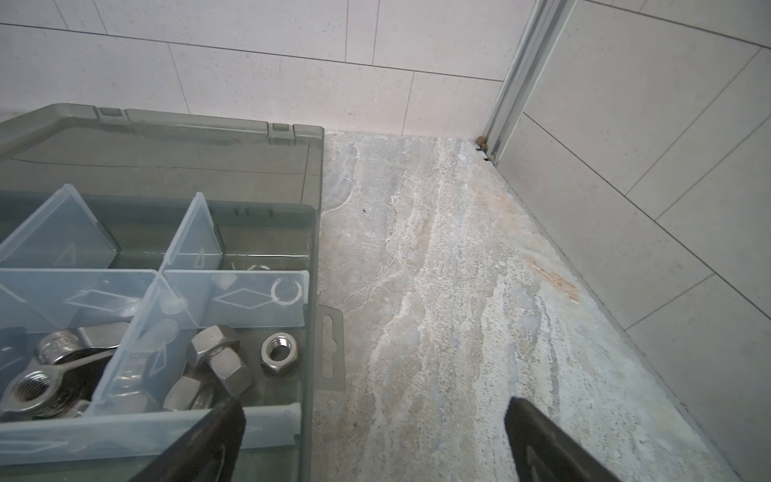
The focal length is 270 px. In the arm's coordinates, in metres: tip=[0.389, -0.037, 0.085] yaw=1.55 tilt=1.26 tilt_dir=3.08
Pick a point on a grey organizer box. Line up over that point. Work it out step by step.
Grey organizer box: at (65, 285)
Going straight down, the gripper lands at: (354, 462)
Error right in the picture ≈ -0.146 m
Error up in the picture ≈ 0.055 m
Picture right, in the arm's axes = (cos(yaw), sin(yaw)) = (cos(1.55), sin(1.55)) = (0.021, 1.000)
Picture up, in the arm's axes = (-sin(yaw), cos(yaw)) = (-1.000, 0.021)
Move = error right * picture right + error up * picture up = -0.146 * (0.021, 1.000) + 0.055 * (-1.000, 0.021) = (-0.058, -0.145) m
Target = tip + move = (0.389, -0.037) + (-0.058, -0.145) = (0.331, -0.182) m
Length of the move = sqrt((-0.058)^2 + (-0.145)^2) = 0.156 m
Lined up already (within 0.02 m)? 0.156 >= 0.02, so no
